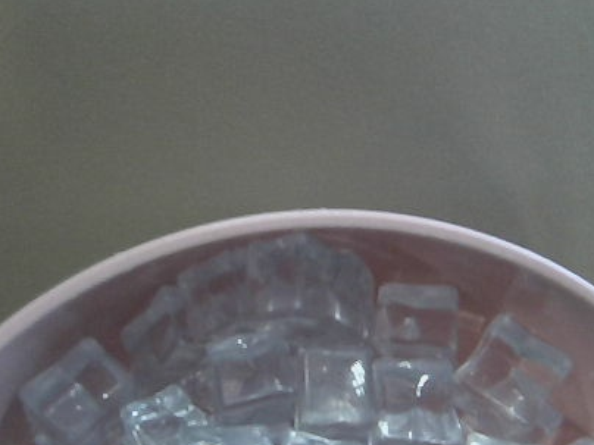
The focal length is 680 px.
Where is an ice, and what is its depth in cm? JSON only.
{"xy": [72, 403], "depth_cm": 18.4}
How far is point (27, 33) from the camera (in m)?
0.222
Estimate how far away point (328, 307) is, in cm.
17.6
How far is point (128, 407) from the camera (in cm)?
18.6
